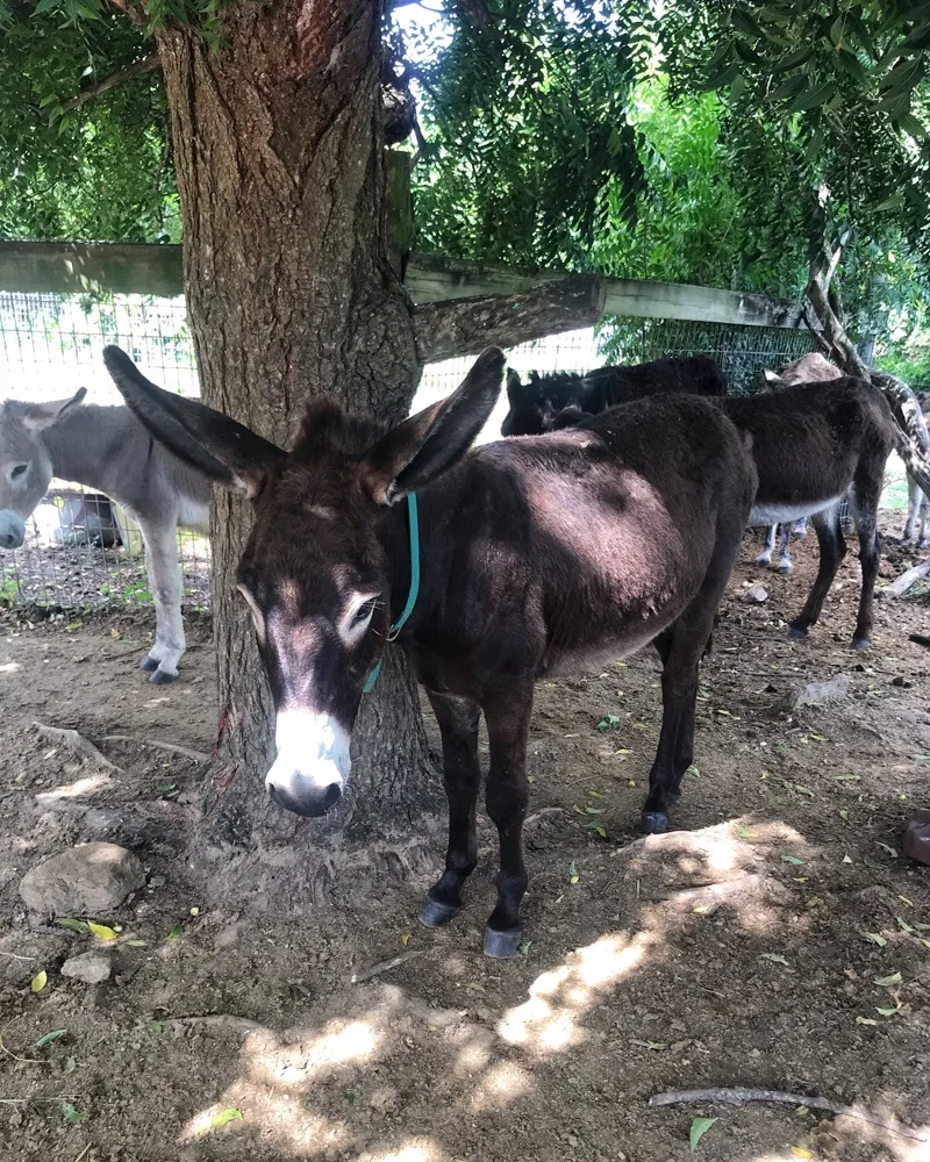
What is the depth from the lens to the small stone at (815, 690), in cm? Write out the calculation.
Opposite edges: (789, 703), (850, 684)
Physical span across the view ~ 39.4 cm
Span in pixels = sqrt((850 - 789)**2 + (703 - 684)**2) = 64 px
Focal length ~ 780 px
Distance from the camera = focal length * physical span / span in pixels = 780 * 39.4 / 64 = 480.2 cm
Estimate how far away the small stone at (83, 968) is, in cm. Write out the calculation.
Opposite edges: (60, 968), (111, 968)
Physical span across the view ~ 17.1 cm
Span in pixels = 111 - 60 = 51 px
Distance from the camera = focal length * physical span / span in pixels = 780 * 17.1 / 51 = 261.5 cm
